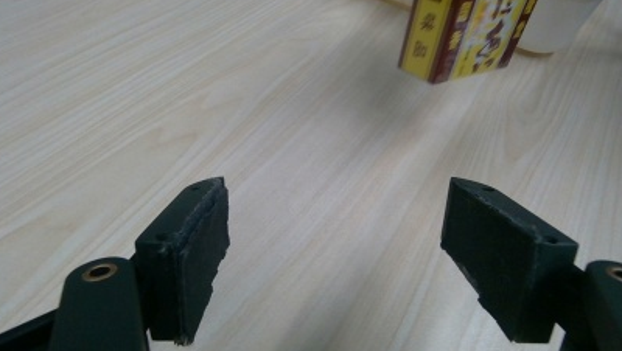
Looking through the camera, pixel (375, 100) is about 23 cm away.
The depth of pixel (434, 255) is 17 cm.
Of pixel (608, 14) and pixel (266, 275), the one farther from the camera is pixel (608, 14).
